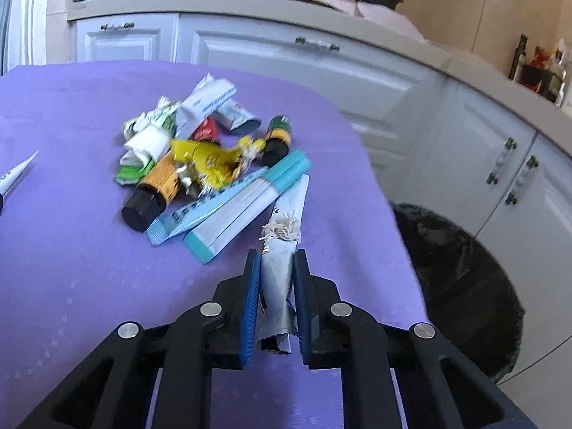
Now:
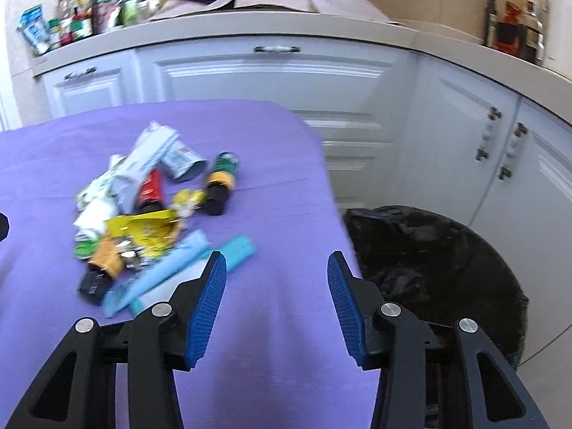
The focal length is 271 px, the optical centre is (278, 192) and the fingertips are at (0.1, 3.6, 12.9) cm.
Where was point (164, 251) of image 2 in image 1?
[225, 184]
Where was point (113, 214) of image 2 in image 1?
[170, 143]
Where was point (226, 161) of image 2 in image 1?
[283, 123]
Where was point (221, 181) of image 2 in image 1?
[281, 138]
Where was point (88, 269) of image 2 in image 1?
[138, 190]
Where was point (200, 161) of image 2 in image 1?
[254, 119]
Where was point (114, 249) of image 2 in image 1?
[172, 173]
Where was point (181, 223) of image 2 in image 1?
[244, 163]
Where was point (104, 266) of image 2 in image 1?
[159, 188]
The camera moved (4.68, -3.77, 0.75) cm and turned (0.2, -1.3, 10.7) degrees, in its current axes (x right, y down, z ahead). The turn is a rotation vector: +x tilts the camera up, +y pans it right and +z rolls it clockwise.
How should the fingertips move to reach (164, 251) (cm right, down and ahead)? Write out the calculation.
In image 1: (225, 184)
Lens distortion: too large to triangulate
Depth ≈ 16.8 cm
Right of the camera ≈ -7.7 cm
Down from the camera ≈ 4.0 cm
Offset = (right, down, depth) − fingertips = (-7.7, 4.0, 16.8) − (0.1, 3.6, 12.9) = (-7.8, 0.4, 3.9) cm
Between the fingers? no
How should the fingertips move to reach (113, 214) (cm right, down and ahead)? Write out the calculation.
In image 1: (170, 143)
Lens distortion: too large to triangulate
Depth ≈ 19.0 cm
Right of the camera ≈ -13.4 cm
Down from the camera ≈ 1.8 cm
Offset = (right, down, depth) − fingertips = (-13.4, 1.8, 19.0) − (0.1, 3.6, 12.9) = (-13.5, -1.8, 6.1) cm
Between the fingers? no
